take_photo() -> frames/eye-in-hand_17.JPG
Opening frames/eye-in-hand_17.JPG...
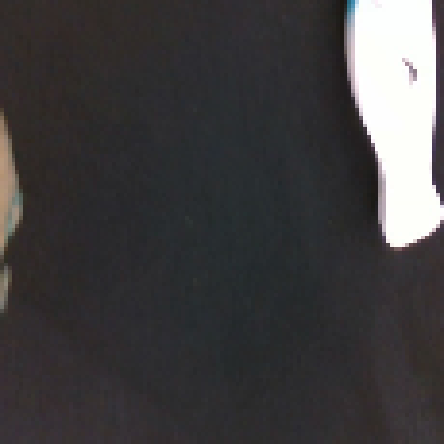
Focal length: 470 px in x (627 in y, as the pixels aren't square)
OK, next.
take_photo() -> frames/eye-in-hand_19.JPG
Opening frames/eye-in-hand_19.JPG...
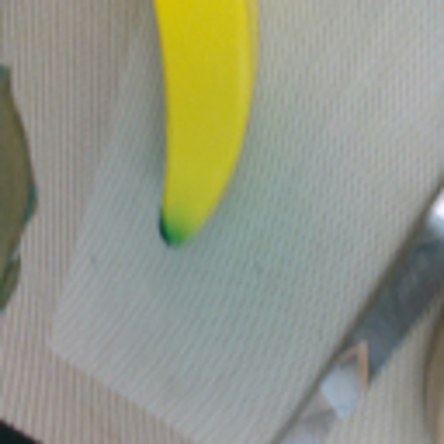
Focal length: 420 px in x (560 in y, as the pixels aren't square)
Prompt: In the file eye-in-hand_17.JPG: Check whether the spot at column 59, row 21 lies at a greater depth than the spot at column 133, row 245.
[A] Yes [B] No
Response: B

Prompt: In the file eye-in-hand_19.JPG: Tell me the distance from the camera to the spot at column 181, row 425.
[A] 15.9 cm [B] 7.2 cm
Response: A

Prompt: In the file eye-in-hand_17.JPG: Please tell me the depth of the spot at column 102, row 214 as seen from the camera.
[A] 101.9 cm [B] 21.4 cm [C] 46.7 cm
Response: B

